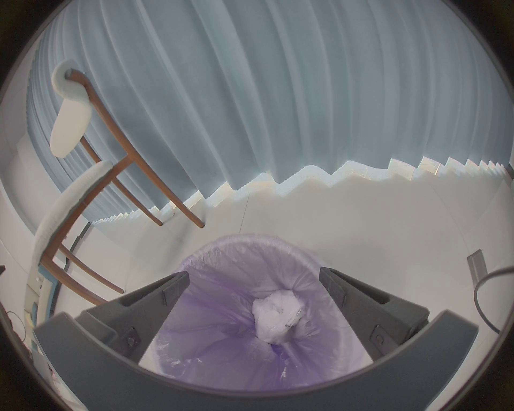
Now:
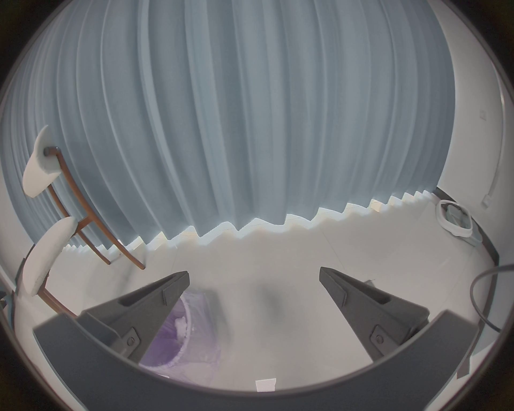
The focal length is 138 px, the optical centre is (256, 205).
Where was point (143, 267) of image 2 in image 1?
[202, 225]
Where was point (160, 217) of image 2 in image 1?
[225, 158]
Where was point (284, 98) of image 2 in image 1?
out of view
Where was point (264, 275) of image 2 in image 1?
[377, 234]
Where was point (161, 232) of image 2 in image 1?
[224, 182]
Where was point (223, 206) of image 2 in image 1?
[309, 143]
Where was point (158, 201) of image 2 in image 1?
[223, 135]
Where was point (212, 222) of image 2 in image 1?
[294, 165]
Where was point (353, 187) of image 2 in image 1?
[455, 134]
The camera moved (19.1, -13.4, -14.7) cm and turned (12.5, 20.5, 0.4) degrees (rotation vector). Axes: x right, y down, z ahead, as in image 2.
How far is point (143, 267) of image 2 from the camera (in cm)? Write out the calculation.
Same point in image 1: (202, 225)
Lens distortion: too large to triangulate
Depth: about 57.9 cm
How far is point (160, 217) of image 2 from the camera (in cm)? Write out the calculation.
Same point in image 1: (225, 158)
Lens distortion: too large to triangulate
Depth: about 61.9 cm
